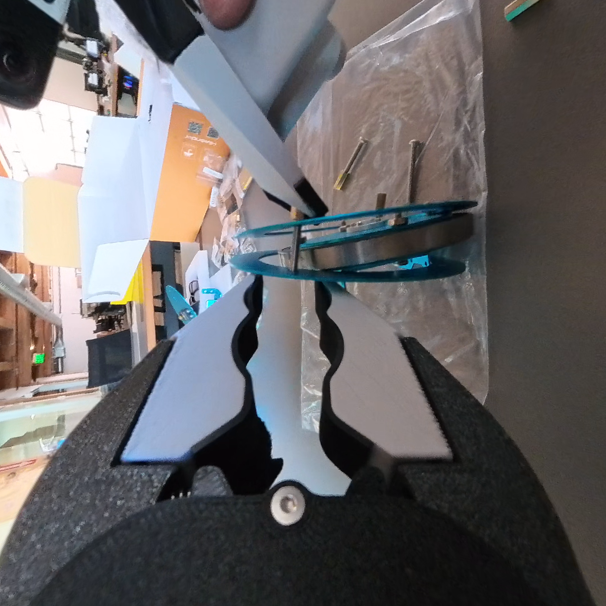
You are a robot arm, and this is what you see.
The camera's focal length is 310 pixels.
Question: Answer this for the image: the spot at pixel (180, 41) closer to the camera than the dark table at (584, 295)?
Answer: yes

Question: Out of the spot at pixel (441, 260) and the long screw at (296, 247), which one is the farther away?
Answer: the spot at pixel (441, 260)

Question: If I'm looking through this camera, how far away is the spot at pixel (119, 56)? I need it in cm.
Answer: about 231.9 cm

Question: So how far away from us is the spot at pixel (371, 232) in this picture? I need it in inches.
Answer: about 4.4 in

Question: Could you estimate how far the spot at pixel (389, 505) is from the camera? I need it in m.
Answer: about 0.052 m

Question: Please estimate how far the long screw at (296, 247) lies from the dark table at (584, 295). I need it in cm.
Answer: about 12.3 cm

